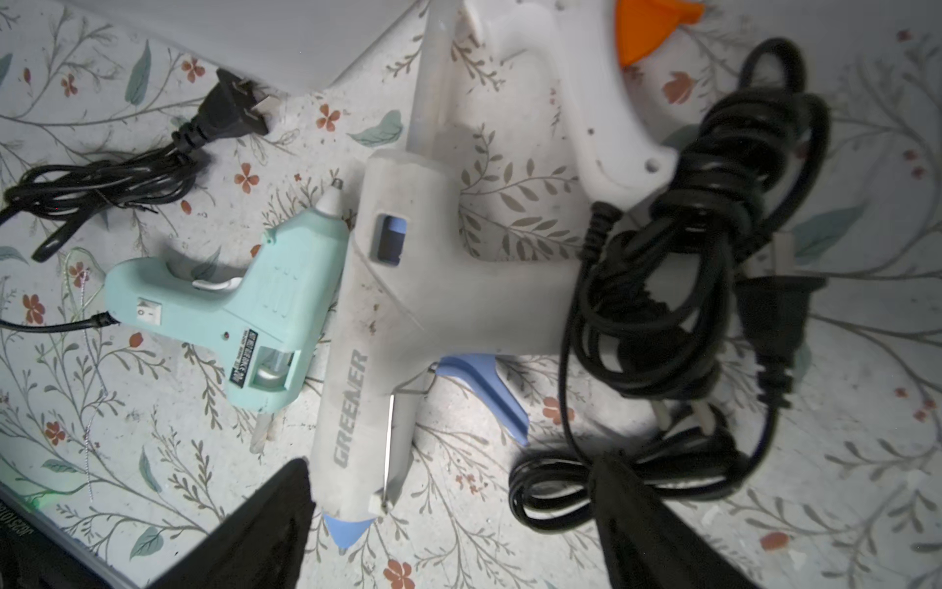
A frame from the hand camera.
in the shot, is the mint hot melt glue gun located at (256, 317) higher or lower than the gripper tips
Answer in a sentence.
The mint hot melt glue gun located at (256, 317) is higher in the shot.
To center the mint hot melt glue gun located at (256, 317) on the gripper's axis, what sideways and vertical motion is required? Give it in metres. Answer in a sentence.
Lining up the fingers on the mint hot melt glue gun means moving them 0.095 metres to the left and 0.007 metres up.
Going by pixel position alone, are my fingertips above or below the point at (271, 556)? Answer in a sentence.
The fingertips appear above the point at (271, 556) in the image.
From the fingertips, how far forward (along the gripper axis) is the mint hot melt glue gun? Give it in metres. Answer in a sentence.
Counting only the direction the gripper points, the mint hot melt glue gun is ahead of the jaw tips by 0.070 metres.
